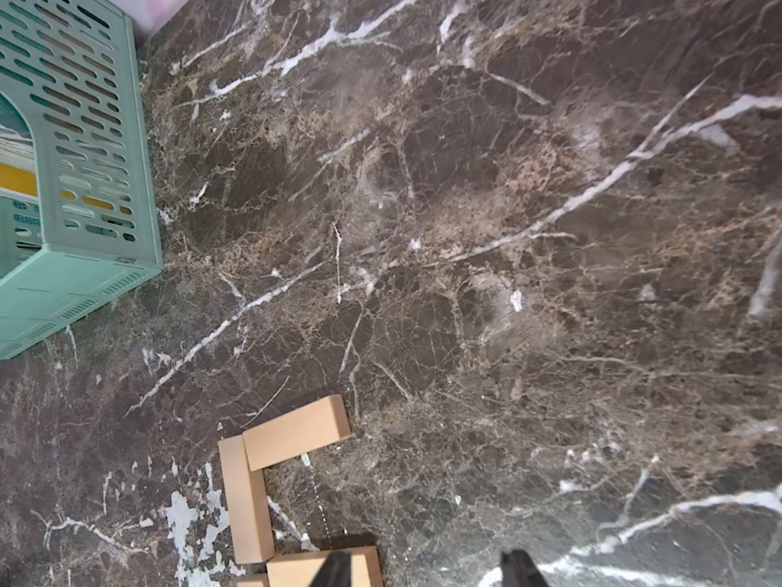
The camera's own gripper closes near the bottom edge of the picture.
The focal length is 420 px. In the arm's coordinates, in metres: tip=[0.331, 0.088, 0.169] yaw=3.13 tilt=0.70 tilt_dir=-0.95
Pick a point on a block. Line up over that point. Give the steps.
Block: pixel (305, 430)
Where the gripper would land: (553, 457)
Error right in the picture: about -0.168 m
Error up in the picture: about 0.005 m
Picture right, in the arm's axes = (cos(yaw), sin(yaw)) = (cos(3.13), sin(3.13)) = (-1.000, 0.012)
Picture up, in the arm's axes = (-sin(yaw), cos(yaw)) = (-0.012, -1.000)
Move = error right * picture right + error up * picture up = -0.168 * (-1.000, 0.012) + 0.005 * (-0.012, -1.000) = (0.168, -0.007) m
Goal = tip + move = (0.331, 0.088) + (0.168, -0.007) = (0.499, 0.081) m
Distance to move = sqrt(0.168^2 + (-0.007)^2) = 0.168 m
Already lined up (within 0.02 m)? 0.168 >= 0.02, so no
